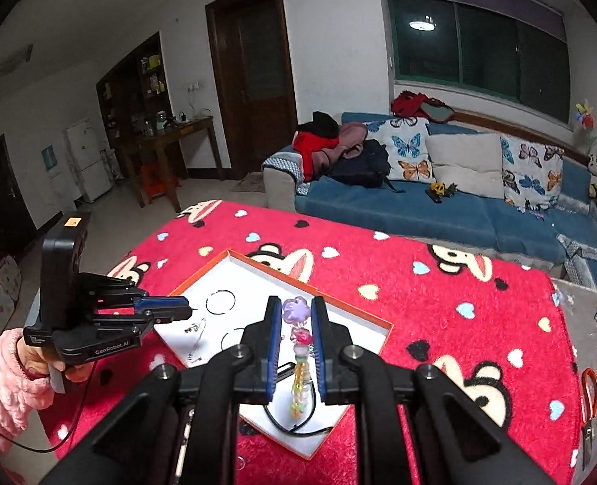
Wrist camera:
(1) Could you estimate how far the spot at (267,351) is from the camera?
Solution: Around 8.5 centimetres
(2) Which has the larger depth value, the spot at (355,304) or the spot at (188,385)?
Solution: The spot at (355,304)
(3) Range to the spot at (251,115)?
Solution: Around 229.5 centimetres
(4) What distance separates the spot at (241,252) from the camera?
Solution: Around 46.9 centimetres
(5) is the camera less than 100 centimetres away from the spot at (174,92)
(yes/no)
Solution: No
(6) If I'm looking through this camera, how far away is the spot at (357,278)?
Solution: Around 38.3 centimetres
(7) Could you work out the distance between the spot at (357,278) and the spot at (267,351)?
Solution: Around 31.6 centimetres
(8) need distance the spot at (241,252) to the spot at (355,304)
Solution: Around 24.3 centimetres
